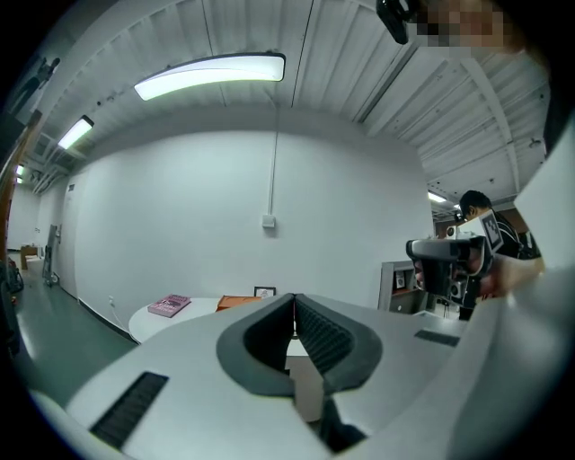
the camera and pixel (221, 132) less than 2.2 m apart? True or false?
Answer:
True.
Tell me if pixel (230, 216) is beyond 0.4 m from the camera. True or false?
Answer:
True.
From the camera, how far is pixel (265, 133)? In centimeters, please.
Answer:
About 108.9 cm.
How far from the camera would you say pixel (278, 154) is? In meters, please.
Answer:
About 1.073 m.
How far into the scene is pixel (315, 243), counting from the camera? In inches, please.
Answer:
About 40.2 in.
